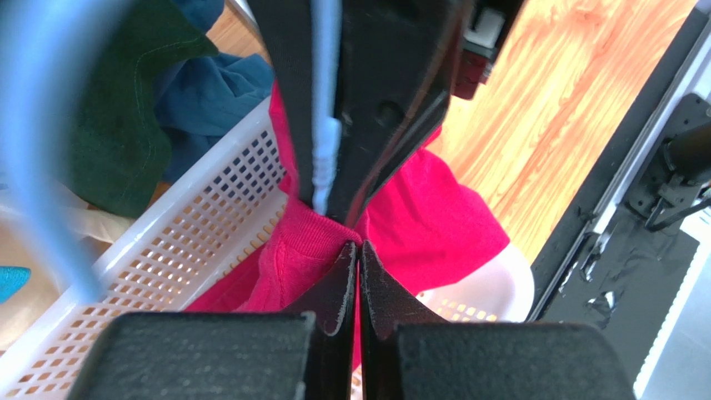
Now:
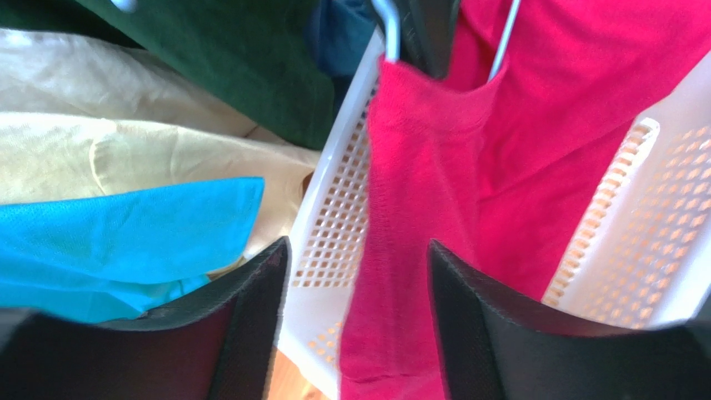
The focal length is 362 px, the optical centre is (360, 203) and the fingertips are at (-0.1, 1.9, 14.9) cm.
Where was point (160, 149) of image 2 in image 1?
out of view
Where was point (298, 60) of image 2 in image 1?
[137, 117]
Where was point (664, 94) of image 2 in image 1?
[453, 281]
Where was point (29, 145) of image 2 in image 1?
out of view
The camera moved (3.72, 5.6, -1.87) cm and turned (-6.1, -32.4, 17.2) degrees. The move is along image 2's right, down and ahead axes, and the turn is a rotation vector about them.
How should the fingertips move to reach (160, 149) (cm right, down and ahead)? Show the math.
In image 1: out of view, so can't triangulate
Depth ≈ 22.4 cm
Right of the camera = (x - centre x) * depth / focal length = (160 - 360) * 22.4 / 362 = -12.4 cm
Down from the camera = (y - centre y) * depth / focal length = (149 - 203) * 22.4 / 362 = -3.3 cm
From the fingertips = (right, down, depth) - fingertips = (-12.4, -3.3, 22.4) - (-0.1, 1.9, 14.9) = (-12.3, -5.2, 7.5) cm
Between the fingers? no
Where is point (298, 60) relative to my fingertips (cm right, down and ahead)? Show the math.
In image 1: (137, 117)
Lens distortion: small
With the camera's turn undone = (137, 117) rotated by (6.1, 32.4, -17.2) degrees = (343, 125)
Parallax in y = 125 - 60 = 65 px
Pixels from centre = 125 - 203 = -78 px
Depth = (focal length * move down - pixels from centre * move ahead) / parallax = (362 * 5.6 - (-78) * (-1.87)) / 65 = (2027.2 - 145.86) / 65 = 1881.34 / 65 = 28.9 cm
Right of the camera = (x - centre x) * depth / focal length = (298 - 360) * 28.9 / 362 = -4.9 cm
Down from the camera = (y - centre y) * depth / focal length = (60 - 203) * 28.9 / 362 = -11.4 cm
From the fingertips = (right, down, depth) - fingertips = (-4.9, -11.4, 28.9) - (-0.1, 1.9, 14.9) = (-4.8, -13.3, 14.0) cm
Between the fingers? no
